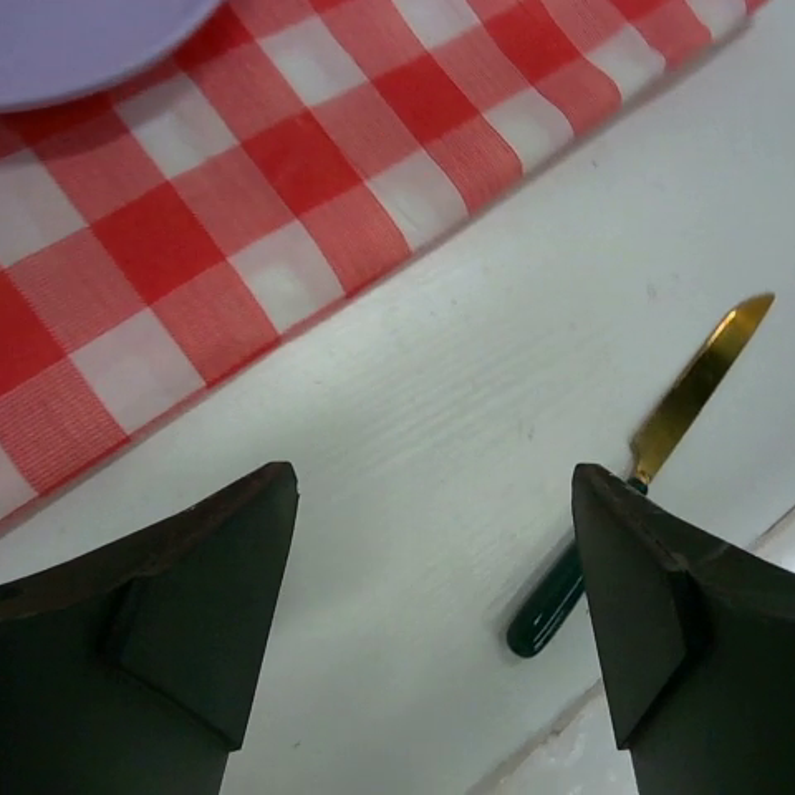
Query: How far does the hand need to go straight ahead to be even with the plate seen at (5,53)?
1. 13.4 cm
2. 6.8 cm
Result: 1.
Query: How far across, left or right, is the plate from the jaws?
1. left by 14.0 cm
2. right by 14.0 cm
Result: 1.
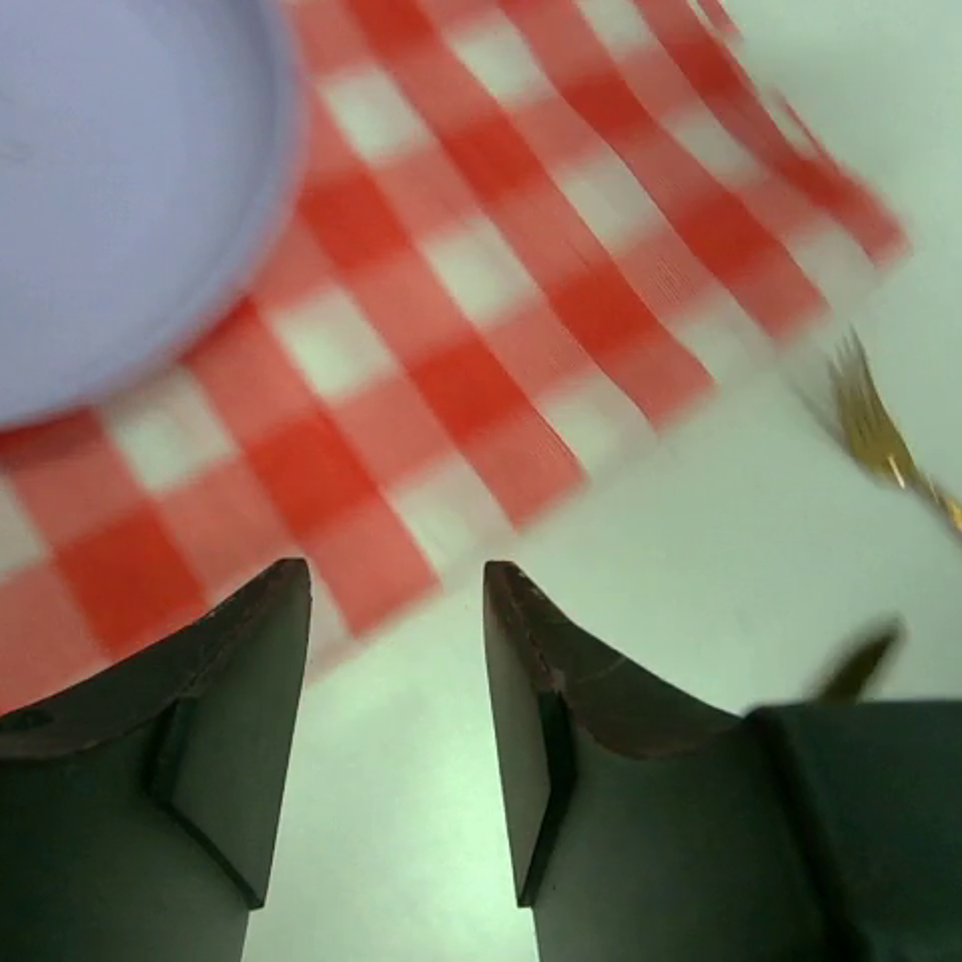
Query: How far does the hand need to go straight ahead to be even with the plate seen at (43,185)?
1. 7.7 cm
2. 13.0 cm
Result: 2.
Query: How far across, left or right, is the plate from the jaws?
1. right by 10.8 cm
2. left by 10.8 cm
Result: 2.
